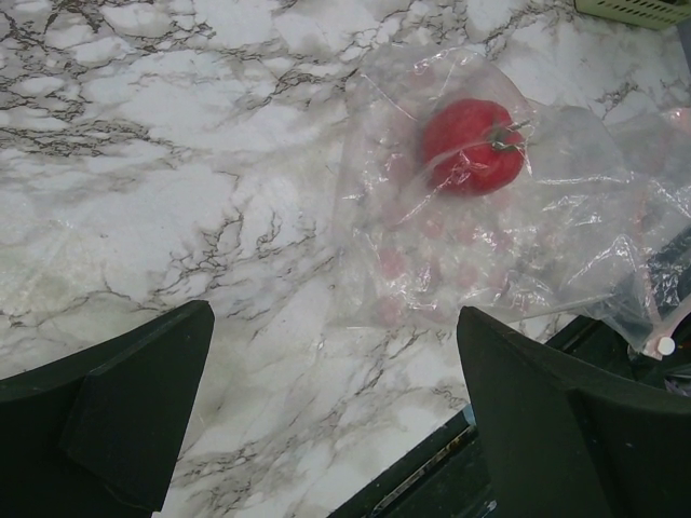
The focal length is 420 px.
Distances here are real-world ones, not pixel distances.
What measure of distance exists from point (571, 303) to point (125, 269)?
12.13 inches

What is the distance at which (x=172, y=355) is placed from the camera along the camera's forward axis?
116mm

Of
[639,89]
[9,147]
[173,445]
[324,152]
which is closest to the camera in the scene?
[173,445]

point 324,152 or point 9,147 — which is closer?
point 9,147

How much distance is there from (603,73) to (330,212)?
0.422 metres

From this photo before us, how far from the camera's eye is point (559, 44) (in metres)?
0.479

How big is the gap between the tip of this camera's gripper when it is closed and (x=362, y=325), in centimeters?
18.5

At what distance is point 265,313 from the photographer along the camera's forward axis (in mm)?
296

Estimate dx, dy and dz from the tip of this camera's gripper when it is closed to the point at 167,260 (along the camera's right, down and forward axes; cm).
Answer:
(-10.9, -2.1, 12.1)

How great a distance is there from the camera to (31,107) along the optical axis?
0.243 metres

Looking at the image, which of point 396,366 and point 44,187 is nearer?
point 44,187

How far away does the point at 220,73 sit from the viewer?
29.6 centimetres

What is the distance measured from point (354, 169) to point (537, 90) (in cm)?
25.6

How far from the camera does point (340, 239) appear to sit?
12.93 inches

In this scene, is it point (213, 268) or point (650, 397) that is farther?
point (213, 268)

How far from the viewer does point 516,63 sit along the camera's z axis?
0.441 meters

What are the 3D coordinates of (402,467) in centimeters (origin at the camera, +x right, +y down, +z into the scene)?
(4.3, 16.4, 33.9)

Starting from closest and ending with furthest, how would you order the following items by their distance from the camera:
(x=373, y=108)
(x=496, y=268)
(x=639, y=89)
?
(x=373, y=108)
(x=496, y=268)
(x=639, y=89)

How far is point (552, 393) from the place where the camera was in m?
0.081

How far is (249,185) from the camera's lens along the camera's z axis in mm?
299

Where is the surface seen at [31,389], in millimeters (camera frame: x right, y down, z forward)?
(-55, 22, 72)

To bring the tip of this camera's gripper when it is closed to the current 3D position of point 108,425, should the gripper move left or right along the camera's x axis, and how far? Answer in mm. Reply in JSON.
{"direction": "left", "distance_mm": 43}

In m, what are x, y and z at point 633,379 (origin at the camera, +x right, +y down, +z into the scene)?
(0.331, 0.134, 0.486)

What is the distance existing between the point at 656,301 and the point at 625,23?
406mm

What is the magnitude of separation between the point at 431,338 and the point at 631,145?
24.7cm

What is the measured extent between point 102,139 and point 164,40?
0.268 feet

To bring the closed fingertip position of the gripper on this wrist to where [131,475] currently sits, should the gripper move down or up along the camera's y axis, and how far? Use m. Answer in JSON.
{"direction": "down", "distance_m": 0.029}
